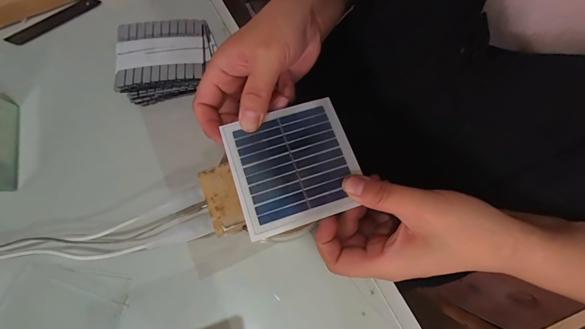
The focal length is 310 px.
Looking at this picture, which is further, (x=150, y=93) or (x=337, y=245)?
(x=150, y=93)

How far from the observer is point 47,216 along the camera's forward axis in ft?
0.907

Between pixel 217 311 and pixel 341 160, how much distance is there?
157mm

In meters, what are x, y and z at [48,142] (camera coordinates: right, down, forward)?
(-0.232, -0.021, 0.299)

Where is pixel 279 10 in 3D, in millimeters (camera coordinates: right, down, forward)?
(-10, -120, 244)

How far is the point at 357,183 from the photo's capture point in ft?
0.756

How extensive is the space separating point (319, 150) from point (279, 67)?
7.1cm

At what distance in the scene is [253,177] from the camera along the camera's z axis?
241 millimetres

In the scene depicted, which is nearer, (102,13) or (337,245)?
(337,245)

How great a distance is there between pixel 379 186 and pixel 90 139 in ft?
0.934

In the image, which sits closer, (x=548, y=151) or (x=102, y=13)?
(x=548, y=151)

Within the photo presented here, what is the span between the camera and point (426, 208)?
20.8cm

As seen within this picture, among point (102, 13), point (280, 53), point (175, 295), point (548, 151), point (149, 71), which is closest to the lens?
point (548, 151)

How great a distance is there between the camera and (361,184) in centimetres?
22.8

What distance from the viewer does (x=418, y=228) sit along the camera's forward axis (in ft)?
0.688

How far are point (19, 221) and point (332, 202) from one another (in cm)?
27.2

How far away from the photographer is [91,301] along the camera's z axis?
0.834ft

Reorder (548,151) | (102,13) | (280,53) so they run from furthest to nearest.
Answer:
(102,13) → (280,53) → (548,151)

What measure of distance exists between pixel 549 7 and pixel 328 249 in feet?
0.644

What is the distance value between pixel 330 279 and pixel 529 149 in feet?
0.559

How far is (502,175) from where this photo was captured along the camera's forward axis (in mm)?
219

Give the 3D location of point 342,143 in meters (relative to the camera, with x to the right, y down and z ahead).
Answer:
(0.040, -0.017, 0.253)

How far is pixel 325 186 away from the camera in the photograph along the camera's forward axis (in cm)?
24.0
